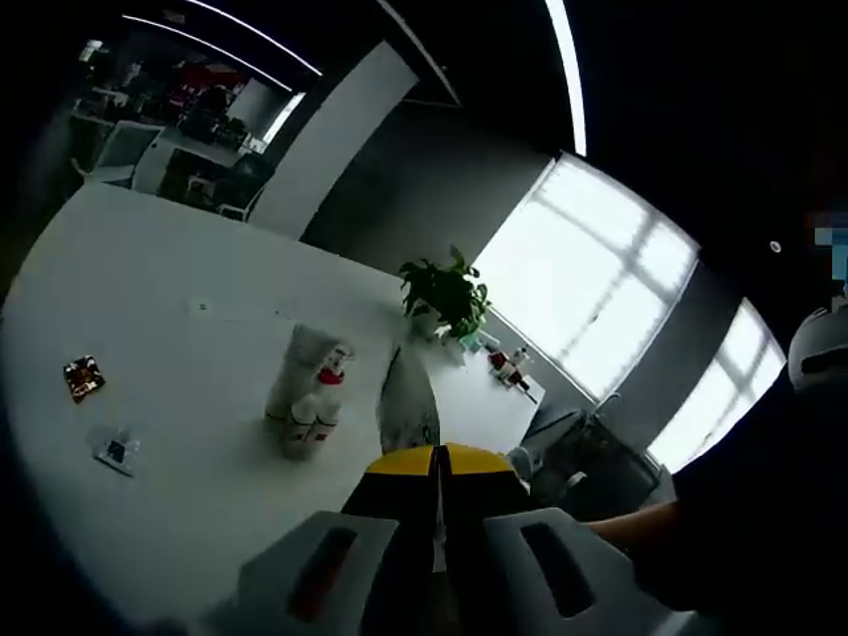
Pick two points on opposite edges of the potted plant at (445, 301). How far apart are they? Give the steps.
Real size: about 33.1 cm
Opposite edges: (432, 263), (459, 339)
Apparent size = sqrt((459 - 432)^2 + (339 - 263)^2) = 81 px
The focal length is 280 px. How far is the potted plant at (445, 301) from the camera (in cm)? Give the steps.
Distance from the camera = focal length * real size / apparent size = 280 * 33.1 / 81 = 114.4 cm
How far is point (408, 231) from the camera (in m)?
2.97
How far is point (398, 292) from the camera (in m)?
1.49
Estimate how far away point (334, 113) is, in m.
2.11
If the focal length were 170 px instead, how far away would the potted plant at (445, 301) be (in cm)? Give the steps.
Distance from the camera = focal length * real size / apparent size = 170 * 33.1 / 81 = 69.5 cm
